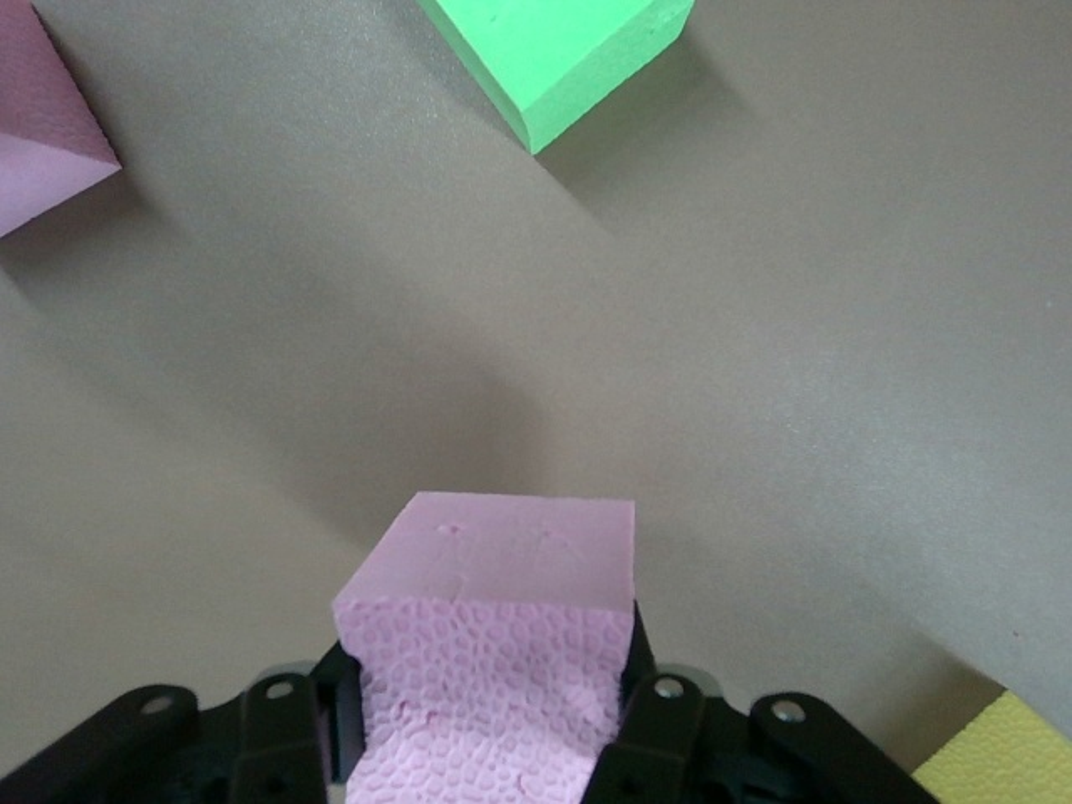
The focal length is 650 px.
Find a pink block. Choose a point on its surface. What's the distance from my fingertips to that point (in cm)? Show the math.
Where the fingertips would meet: at (500, 654), depth: about 16.4 cm
Pink block: at (486, 615), depth: about 12.3 cm
Forward = object depth - fingertip depth = 12.3 - 16.4 = -4.1 cm
Right of the fingertips: about 0.0 cm
Down from the fingertips: about -2.3 cm
Distance = sqrt(forward^2 + right^2 + down^2) = sqrt((-4.1)^2 + 0.0^2 + (-2.3)^2) = 4.7 cm
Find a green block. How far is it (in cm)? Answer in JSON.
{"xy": [545, 59], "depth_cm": 15.7}
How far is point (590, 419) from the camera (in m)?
0.233
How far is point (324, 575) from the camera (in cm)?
25.0
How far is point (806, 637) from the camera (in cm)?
24.5
